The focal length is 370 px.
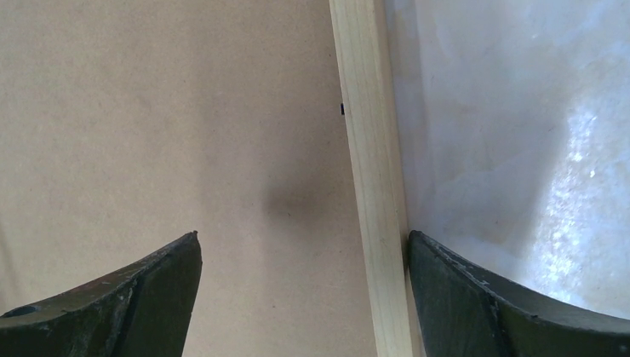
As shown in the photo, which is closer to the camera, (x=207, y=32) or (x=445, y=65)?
(x=445, y=65)

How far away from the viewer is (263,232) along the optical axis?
17.9 cm

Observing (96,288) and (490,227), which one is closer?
(96,288)

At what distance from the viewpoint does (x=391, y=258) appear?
14.3 cm

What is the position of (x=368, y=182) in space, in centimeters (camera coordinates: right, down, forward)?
(2.0, 0.2, 14.0)

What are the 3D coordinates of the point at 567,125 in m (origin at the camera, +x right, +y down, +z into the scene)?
(0.083, -0.017, 0.121)

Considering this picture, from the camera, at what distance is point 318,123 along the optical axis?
0.156m

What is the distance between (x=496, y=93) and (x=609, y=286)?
0.078 metres

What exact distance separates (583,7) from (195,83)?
152 mm

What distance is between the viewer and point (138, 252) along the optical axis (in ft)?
0.705

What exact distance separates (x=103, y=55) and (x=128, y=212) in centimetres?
8.6

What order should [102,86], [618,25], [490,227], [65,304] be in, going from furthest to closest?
[102,86] > [490,227] > [618,25] > [65,304]

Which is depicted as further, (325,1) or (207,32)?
(207,32)

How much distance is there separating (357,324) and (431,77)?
0.114 m

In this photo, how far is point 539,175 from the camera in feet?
0.418

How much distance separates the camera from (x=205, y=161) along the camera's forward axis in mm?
182

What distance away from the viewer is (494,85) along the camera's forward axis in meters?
0.127

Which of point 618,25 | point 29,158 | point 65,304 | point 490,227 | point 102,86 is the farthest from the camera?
point 29,158

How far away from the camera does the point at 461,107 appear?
0.435 ft

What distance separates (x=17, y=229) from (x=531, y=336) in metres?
0.332

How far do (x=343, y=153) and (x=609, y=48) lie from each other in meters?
0.094

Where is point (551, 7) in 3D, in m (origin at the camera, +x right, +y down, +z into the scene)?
(0.074, -0.054, 0.116)

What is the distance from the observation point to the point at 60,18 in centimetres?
20.0
